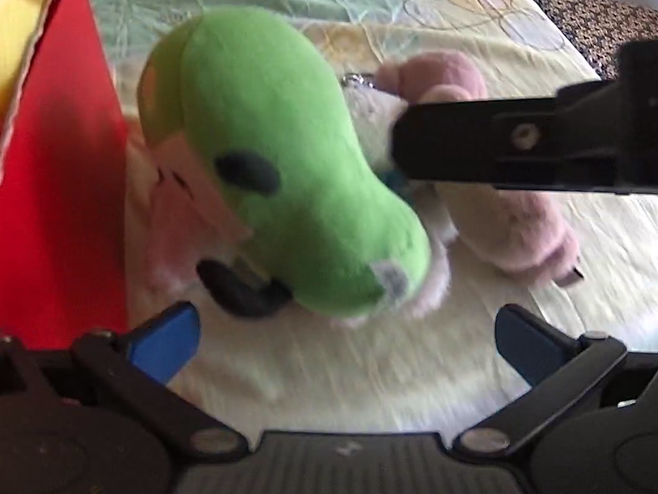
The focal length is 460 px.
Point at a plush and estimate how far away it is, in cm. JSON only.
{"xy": [319, 206], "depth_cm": 15.0}
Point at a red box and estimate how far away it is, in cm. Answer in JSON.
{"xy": [48, 259], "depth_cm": 13.4}
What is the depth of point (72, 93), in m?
0.181
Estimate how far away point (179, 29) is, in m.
0.146
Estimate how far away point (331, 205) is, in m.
0.151
